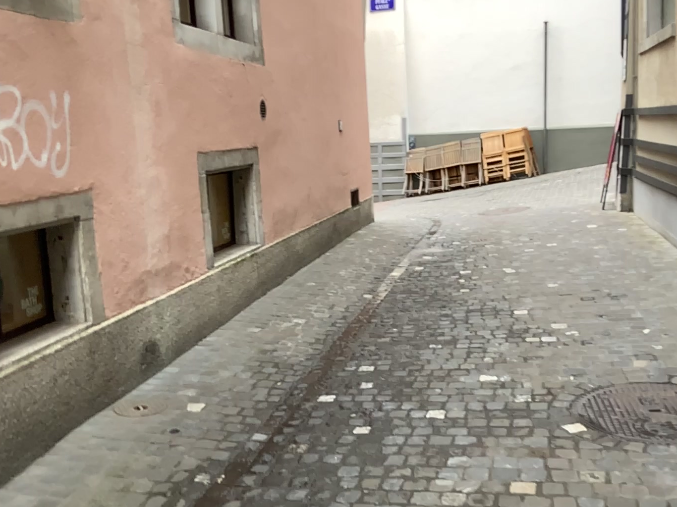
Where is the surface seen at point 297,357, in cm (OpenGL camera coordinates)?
(-25, -62, -473)

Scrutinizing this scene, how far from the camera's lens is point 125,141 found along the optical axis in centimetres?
426

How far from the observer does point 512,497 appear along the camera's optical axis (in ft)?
9.37

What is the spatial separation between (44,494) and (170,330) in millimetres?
1746

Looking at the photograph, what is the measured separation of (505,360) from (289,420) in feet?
4.28

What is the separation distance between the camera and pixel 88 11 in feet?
13.2

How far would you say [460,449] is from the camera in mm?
3296

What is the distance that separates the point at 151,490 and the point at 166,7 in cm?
307

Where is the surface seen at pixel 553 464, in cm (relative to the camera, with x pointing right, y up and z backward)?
(85, -83, -308)

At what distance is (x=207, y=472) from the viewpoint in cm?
330

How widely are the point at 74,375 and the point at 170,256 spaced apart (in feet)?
4.14

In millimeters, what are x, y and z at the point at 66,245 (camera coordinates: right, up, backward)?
(-1327, 39, -3913)

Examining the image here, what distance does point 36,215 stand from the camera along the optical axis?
3.48 m

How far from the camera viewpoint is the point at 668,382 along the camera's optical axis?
3.81 meters

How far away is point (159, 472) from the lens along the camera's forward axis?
3.31 metres

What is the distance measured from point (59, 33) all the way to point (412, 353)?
2.53 metres

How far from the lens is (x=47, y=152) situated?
11.8 feet
